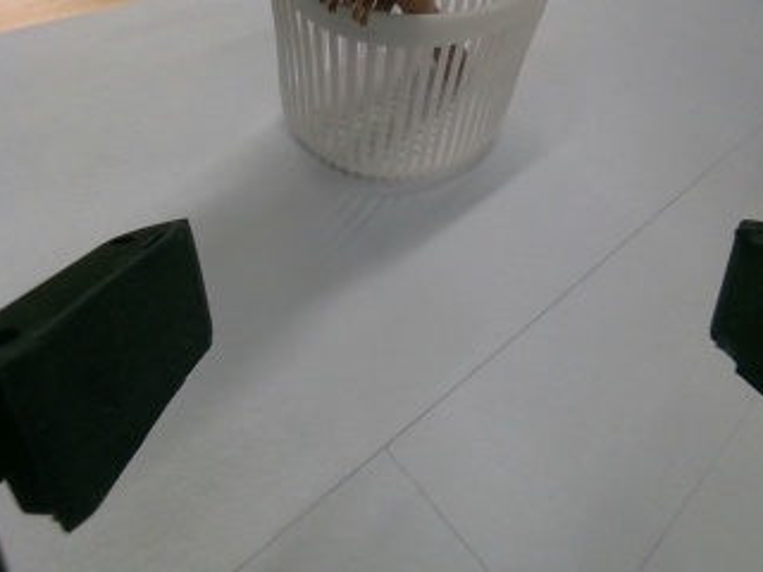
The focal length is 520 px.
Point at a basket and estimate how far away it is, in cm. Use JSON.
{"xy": [396, 86], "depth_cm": 21.4}
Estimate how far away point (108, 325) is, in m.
0.065
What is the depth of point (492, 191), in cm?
27.8
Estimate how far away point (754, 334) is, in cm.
8.1
